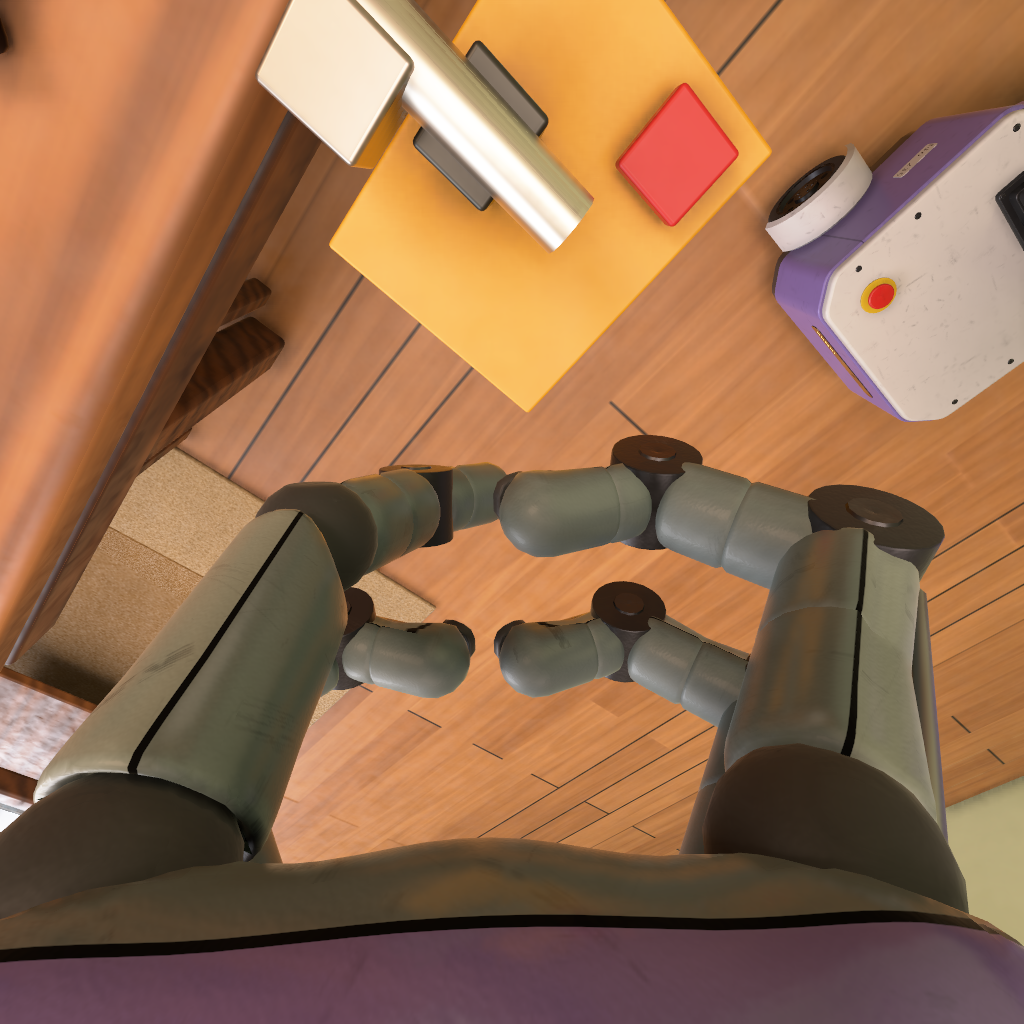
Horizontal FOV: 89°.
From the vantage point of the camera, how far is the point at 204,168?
23.2cm

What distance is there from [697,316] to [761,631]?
1.058 m

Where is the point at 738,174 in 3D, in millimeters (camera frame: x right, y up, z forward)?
(94, 140, 215)

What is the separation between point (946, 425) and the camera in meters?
1.112

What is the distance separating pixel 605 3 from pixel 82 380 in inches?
11.99

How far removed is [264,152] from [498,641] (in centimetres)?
28.0

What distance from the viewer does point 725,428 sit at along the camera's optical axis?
111.6 centimetres

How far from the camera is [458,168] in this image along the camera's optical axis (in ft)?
0.551

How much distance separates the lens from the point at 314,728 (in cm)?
166.4

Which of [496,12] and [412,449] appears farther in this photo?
[412,449]

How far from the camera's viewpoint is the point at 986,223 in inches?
27.25

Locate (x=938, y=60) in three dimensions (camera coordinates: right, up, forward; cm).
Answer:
(65.3, 69.2, 79.5)

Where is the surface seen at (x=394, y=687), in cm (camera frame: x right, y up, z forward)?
(-2.4, -3.6, 10.7)

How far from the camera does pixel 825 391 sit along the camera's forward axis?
1072 mm

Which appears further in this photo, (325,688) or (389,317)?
(389,317)

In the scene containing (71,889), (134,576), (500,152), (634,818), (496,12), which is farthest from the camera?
(634,818)

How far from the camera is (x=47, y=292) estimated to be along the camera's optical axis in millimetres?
258

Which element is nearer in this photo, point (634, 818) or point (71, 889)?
point (71, 889)

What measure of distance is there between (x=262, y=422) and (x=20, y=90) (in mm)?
952

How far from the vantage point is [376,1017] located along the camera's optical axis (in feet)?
0.082

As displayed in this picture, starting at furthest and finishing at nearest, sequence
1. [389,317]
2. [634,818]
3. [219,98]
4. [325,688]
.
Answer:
[634,818] > [389,317] > [219,98] > [325,688]

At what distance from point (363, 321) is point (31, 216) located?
0.795m

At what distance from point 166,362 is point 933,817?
0.406 m
